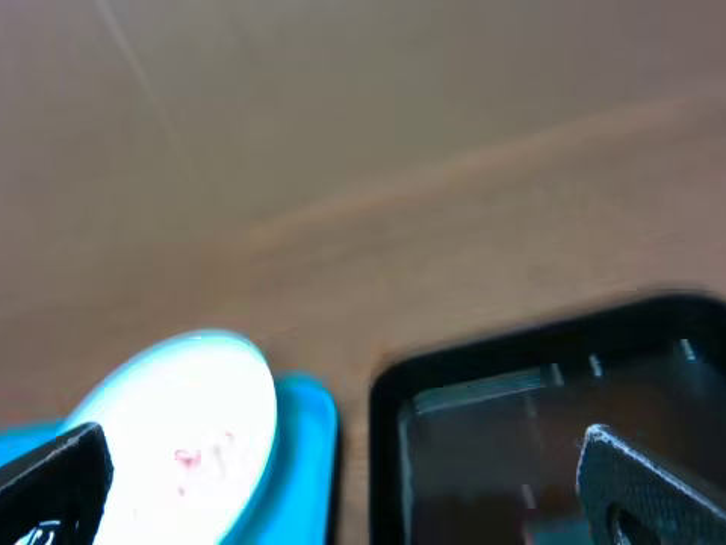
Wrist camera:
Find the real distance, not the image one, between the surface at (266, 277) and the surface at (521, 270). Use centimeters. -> 25.2 cm
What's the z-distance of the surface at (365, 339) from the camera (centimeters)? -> 37.7 cm
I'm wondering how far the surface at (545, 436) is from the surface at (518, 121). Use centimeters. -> 42.3 cm
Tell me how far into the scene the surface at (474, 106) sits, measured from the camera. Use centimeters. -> 57.2 cm
